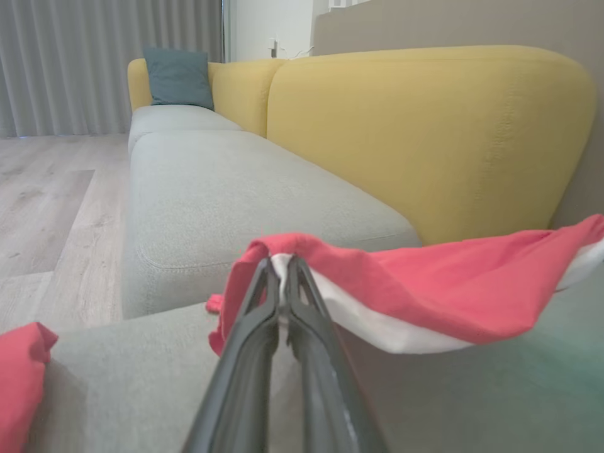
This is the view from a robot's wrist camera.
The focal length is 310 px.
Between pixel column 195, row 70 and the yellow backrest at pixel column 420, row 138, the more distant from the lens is pixel column 195, row 70.
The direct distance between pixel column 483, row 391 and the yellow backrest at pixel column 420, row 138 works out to 56 cm.
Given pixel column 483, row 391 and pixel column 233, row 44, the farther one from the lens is pixel column 233, row 44.
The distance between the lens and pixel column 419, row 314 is 14 cm.
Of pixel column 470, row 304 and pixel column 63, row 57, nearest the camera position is pixel column 470, row 304.
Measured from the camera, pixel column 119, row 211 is 137 cm away.
